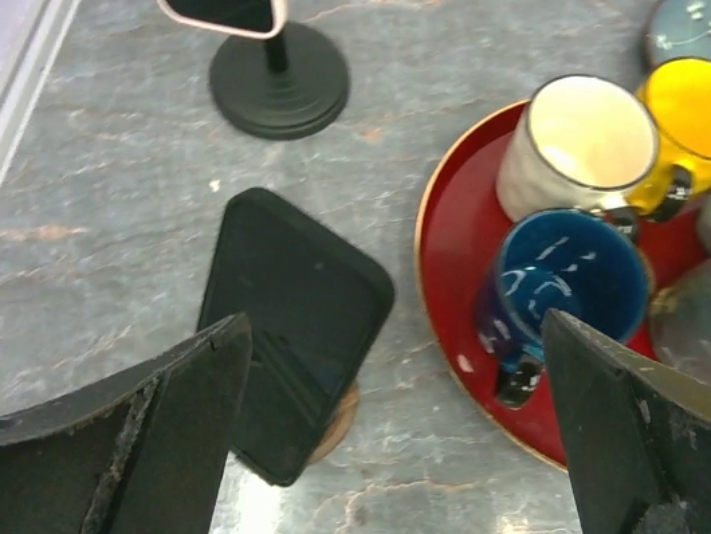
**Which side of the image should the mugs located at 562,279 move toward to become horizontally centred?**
Left.

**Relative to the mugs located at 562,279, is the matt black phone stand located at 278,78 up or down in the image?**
Up.

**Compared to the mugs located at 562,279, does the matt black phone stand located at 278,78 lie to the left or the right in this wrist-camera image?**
Left.

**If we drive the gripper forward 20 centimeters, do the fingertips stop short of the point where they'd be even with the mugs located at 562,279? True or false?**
False.

